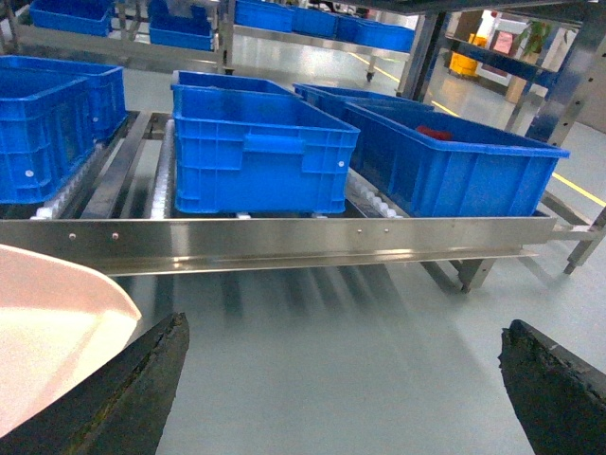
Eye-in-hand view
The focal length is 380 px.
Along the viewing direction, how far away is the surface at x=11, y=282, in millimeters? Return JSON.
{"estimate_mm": 224}
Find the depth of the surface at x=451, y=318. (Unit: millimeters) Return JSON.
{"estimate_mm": 1058}
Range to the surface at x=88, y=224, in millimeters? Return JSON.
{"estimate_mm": 557}
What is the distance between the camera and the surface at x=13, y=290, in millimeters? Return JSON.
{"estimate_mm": 226}
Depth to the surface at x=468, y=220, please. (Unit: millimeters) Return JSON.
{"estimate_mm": 781}
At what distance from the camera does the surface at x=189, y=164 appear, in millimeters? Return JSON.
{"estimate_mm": 631}
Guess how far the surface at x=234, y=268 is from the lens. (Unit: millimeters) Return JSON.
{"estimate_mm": 654}
